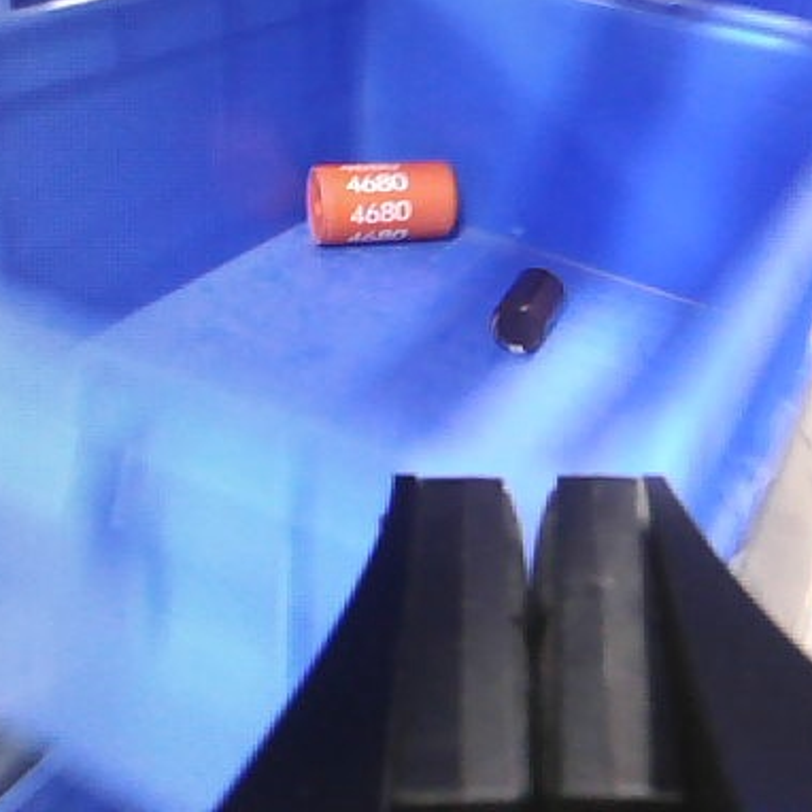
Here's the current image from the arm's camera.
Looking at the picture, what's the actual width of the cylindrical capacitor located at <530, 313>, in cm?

approximately 3.0 centimeters

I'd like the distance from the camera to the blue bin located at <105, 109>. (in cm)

approximately 45.4 centimeters

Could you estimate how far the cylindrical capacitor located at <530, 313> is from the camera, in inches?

approximately 21.0 inches

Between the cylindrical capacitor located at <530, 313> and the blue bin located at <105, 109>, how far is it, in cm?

approximately 21.8 centimeters

